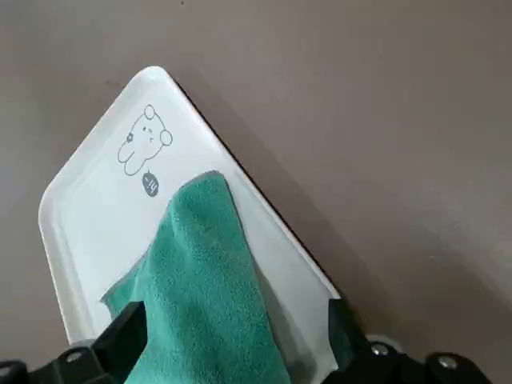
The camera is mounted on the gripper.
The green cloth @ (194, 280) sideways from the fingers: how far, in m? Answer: Around 0.030 metres left.
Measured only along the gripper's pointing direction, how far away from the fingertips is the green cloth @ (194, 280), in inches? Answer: The green cloth @ (194, 280) is 1.4 inches ahead.
